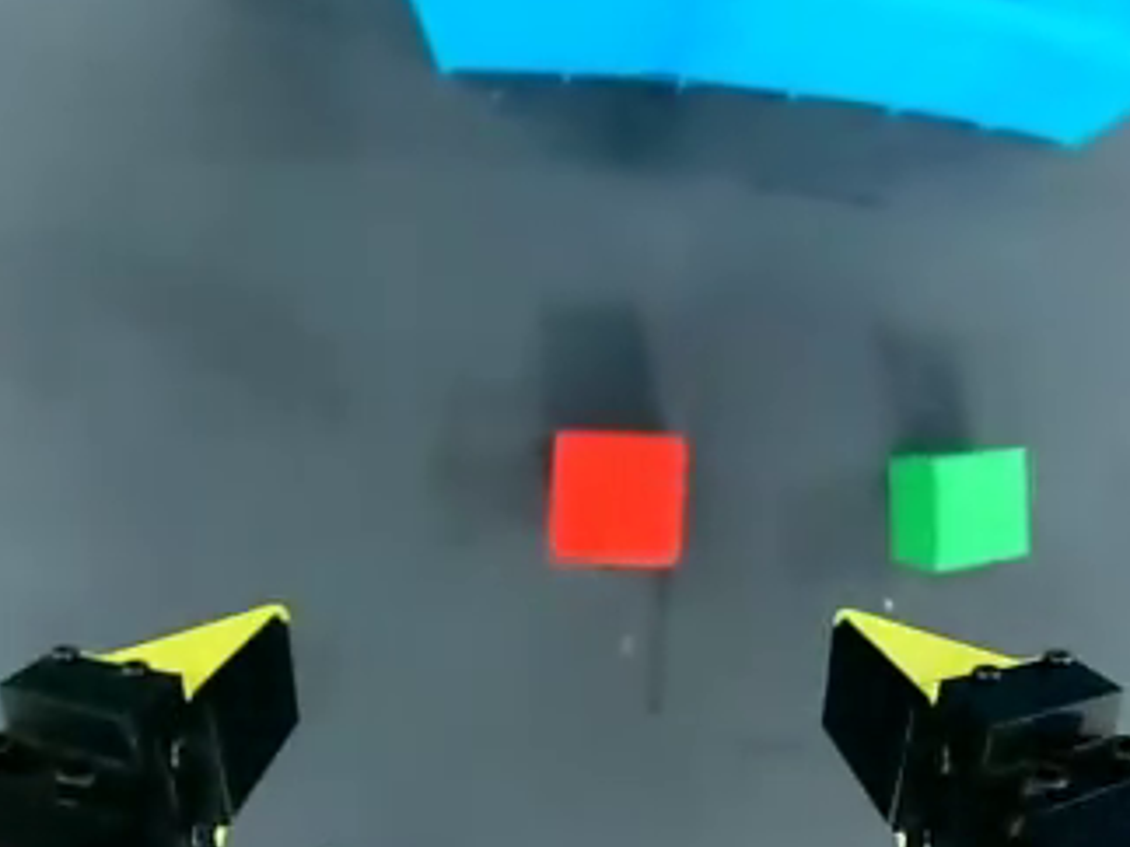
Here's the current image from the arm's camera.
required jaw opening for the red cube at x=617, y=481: 0.031 metres.
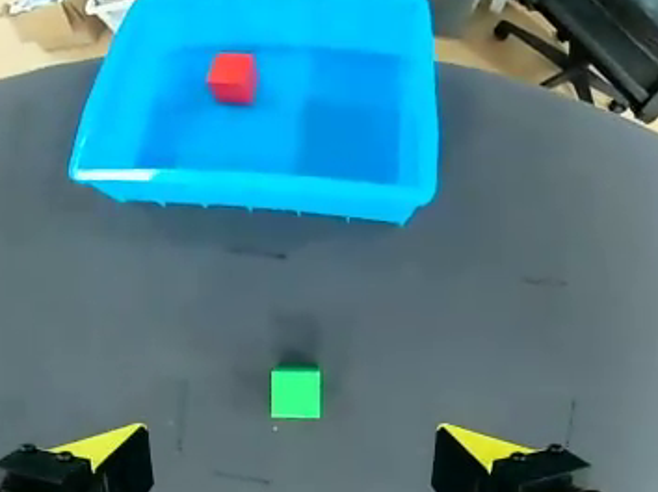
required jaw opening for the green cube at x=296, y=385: 0.029 metres.
